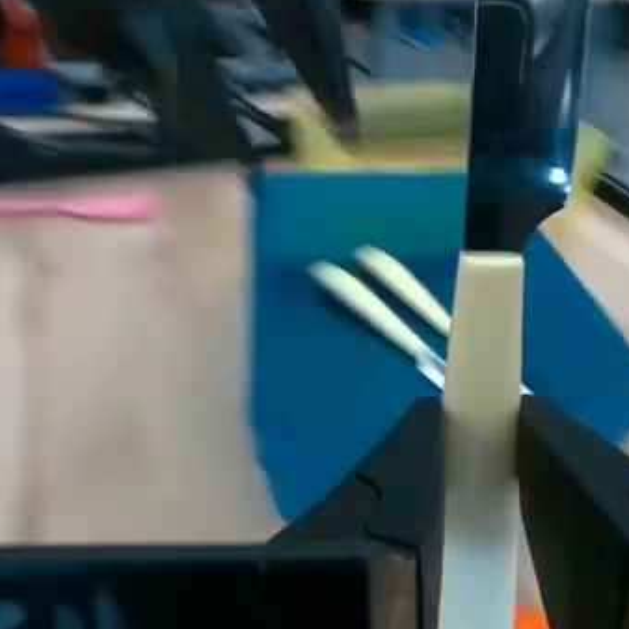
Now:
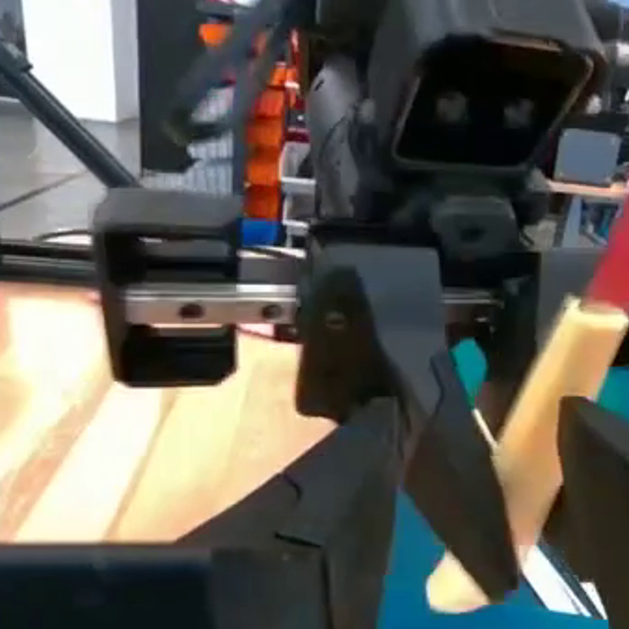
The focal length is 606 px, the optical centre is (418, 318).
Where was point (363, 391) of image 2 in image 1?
moved
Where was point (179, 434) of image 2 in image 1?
[63, 349]
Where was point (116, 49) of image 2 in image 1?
out of view
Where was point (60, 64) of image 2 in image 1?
out of view
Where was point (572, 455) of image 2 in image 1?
on the gripper
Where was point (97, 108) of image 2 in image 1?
out of view
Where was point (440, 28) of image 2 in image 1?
out of view
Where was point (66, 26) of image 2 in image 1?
out of view
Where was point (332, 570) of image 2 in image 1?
on the gripper
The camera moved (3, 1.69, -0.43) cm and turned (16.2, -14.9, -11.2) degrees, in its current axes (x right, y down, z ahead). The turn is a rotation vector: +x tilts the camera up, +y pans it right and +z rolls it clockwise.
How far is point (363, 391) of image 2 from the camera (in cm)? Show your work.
Same point in image 1: it moved, so can't triangulate
Depth by eye: about 15.4 cm
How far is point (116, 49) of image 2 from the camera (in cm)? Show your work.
Same point in image 1: out of view, so can't triangulate
Depth by eye: about 394.2 cm
